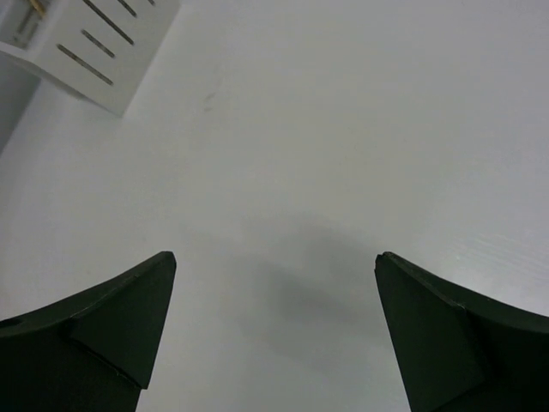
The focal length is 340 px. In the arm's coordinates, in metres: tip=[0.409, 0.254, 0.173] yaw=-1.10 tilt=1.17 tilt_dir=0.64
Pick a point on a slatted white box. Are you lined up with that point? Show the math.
Slatted white box: at (94, 47)
Going straight down, the gripper lands at: (347, 284)
Error right in the picture ≈ -0.280 m
Error up in the picture ≈ 0.288 m
Picture right, in the arm's axes = (cos(yaw), sin(yaw)) = (cos(-1.10), sin(-1.10)) = (0.454, -0.891)
Picture up, in the arm's axes = (-sin(yaw), cos(yaw)) = (0.891, 0.454)
Move = error right × picture right + error up × picture up = -0.280 × (0.454, -0.891) + 0.288 × (0.891, 0.454) = (0.129, 0.380) m
Goal = tip + move = (0.409, 0.254) + (0.129, 0.380) = (0.538, 0.634) m
Length of the move = √(0.129² + 0.380²) = 0.401 m
Lined up (within 0.02 m)? 0.401 ≥ 0.02, so no
